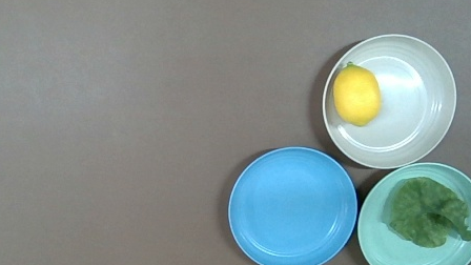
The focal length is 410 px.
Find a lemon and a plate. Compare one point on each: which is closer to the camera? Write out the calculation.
Lemon: at (356, 90), depth ≈ 56.2 cm
Plate: at (293, 201), depth ≈ 64.1 cm
Comparison: 56.2 < 64.1
Closer: lemon
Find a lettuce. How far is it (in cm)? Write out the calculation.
Position in the image: (426, 209)
Edge pixels: (390, 217), (466, 206)
Apparent size = √((466 − 390)² + (217 − 206)²) = 77 px
Actual size ≈ 11.4 cm
Depth = focal length × actual size / apparent size = 410 × 11.4 / 77 = 60.7 cm
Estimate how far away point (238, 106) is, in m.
0.629
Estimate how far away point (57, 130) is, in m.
0.637
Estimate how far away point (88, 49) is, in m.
0.620
